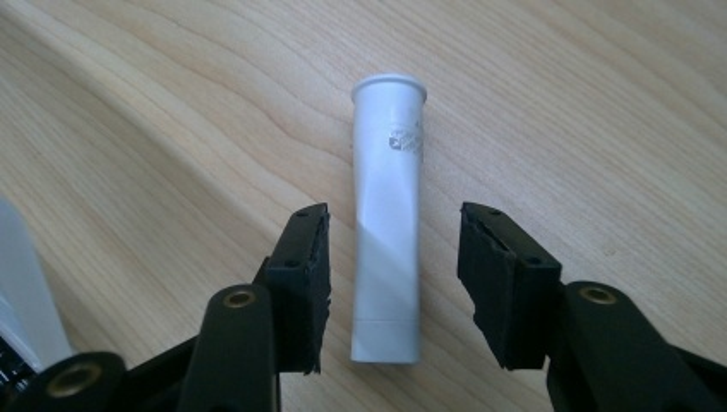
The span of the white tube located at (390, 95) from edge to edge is 2 centimetres.
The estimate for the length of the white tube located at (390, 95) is 9 centimetres.
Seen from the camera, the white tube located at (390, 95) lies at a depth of 12 centimetres.
